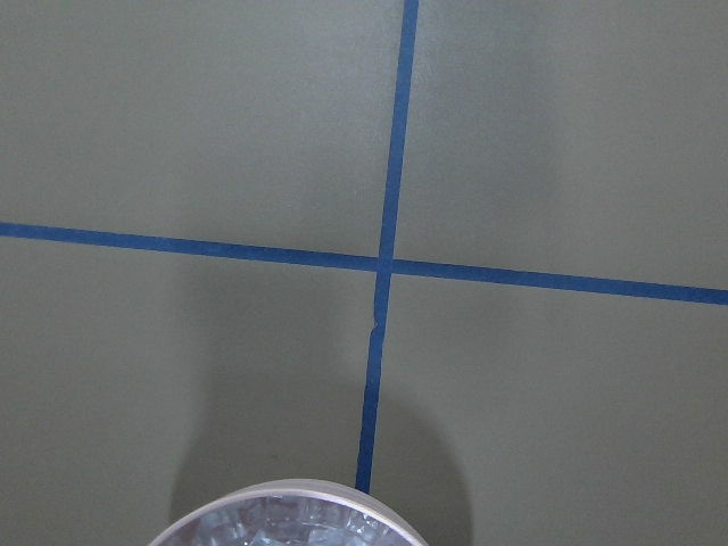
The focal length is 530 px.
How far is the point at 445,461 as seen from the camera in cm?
35.7

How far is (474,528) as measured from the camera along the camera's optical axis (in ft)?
1.160

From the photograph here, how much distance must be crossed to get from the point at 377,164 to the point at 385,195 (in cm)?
2.2

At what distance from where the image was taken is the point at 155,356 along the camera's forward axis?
36.9 centimetres

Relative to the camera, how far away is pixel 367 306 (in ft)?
1.194

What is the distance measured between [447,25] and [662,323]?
253 mm

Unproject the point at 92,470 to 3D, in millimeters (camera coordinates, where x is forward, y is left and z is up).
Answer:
(368, 191, -140)

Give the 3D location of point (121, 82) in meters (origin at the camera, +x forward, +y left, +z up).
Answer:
(0.379, 0.176, 0.136)

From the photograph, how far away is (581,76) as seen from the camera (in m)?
0.364

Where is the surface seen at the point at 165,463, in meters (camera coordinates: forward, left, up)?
(0.365, 0.139, -0.134)

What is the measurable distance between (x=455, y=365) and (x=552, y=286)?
85 millimetres

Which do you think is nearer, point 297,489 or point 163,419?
point 297,489

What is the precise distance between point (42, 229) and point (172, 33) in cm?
16.9

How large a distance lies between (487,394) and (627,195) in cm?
16.6

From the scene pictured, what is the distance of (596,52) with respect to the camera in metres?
0.364

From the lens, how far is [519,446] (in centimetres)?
35.5

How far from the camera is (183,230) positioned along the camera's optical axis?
1.222 feet

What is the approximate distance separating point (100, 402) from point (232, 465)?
0.340 feet

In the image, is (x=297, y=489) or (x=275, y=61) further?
(x=275, y=61)

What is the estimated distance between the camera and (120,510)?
0.365 m
